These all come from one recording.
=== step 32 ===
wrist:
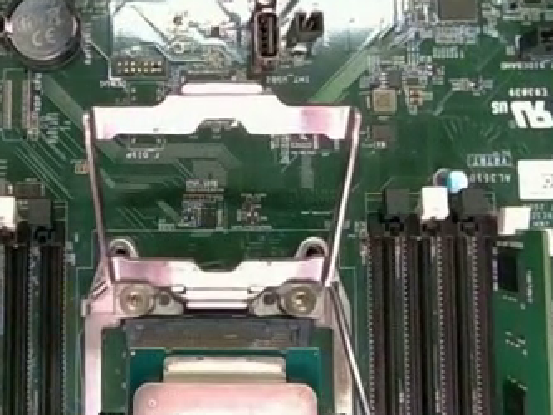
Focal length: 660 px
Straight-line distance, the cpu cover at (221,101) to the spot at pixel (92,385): 9.6 centimetres.
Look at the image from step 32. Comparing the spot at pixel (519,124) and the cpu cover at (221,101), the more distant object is the spot at pixel (519,124).
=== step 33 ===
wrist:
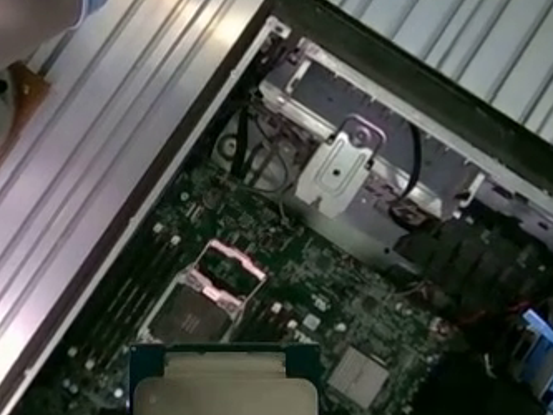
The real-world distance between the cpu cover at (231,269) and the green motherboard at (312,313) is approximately 8.8 centimetres.
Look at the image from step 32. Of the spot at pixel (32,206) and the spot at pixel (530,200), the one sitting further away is the spot at pixel (530,200).
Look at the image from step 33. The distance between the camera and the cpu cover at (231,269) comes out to 64.9 centimetres.
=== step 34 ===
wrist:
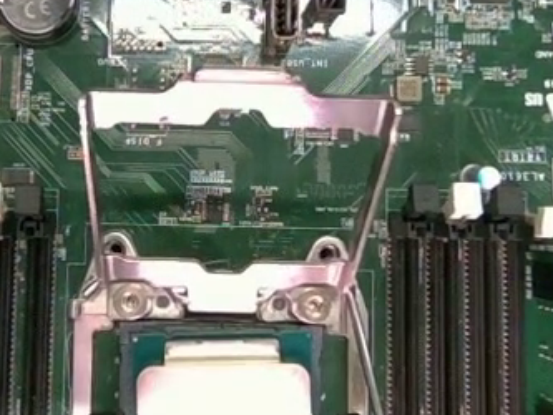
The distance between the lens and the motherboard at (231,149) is 17.5 centimetres.
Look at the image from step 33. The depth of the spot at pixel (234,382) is 14.9 centimetres.
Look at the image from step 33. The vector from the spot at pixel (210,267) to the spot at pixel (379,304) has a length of 16.7 centimetres.
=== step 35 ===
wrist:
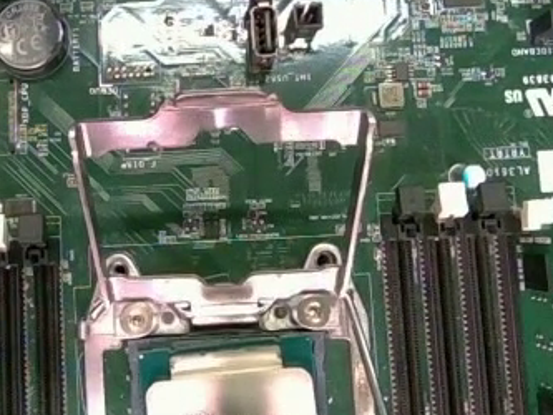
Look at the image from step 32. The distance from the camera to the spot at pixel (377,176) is 19.8 centimetres.
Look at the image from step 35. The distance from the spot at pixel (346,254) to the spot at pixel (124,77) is 7.7 centimetres.
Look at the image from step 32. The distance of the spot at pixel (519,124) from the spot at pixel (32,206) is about 14.2 centimetres.
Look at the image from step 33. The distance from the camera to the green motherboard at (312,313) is 65.7 centimetres.
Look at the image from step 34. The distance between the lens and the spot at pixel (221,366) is 16.4 centimetres.
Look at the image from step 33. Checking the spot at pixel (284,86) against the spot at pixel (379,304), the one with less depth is the spot at pixel (284,86).
